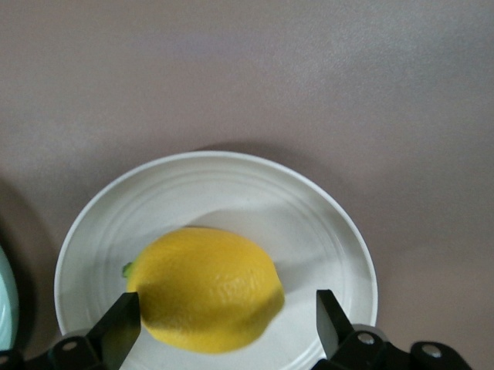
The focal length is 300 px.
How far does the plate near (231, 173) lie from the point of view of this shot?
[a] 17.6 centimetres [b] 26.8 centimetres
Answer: a
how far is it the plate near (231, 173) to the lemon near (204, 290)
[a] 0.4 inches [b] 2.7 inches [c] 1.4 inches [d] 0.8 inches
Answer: b
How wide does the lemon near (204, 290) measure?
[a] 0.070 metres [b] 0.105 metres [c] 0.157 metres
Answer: a
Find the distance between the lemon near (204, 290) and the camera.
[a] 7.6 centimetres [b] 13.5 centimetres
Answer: b
